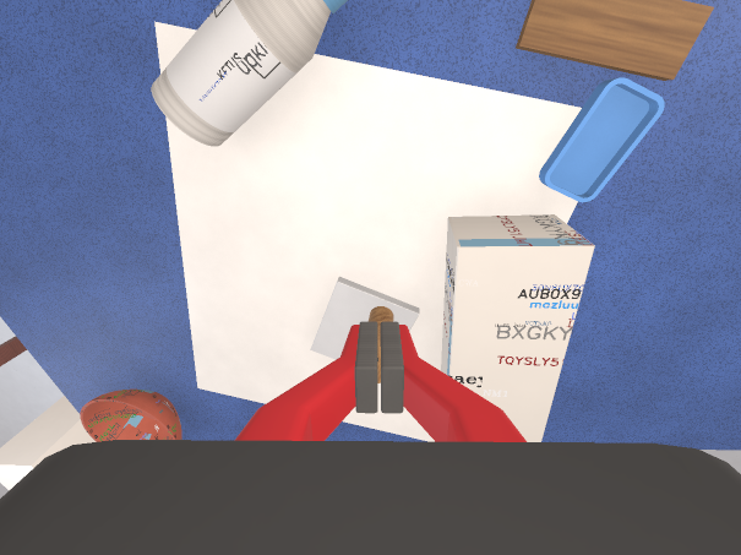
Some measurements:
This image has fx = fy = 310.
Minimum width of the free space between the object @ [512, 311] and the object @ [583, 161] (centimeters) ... 1.5
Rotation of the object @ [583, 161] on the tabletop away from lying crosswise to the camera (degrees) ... 67
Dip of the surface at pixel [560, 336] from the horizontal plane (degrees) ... 0
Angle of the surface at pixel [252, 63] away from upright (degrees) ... 59
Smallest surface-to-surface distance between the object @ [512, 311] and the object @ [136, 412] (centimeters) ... 28.8
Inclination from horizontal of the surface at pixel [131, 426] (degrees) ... 45
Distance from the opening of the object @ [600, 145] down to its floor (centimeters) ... 0.8
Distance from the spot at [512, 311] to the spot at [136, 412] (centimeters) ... 44.9
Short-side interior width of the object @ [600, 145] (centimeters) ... 3.1
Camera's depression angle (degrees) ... 60
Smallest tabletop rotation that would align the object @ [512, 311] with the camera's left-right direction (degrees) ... 86
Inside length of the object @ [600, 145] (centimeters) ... 6.1
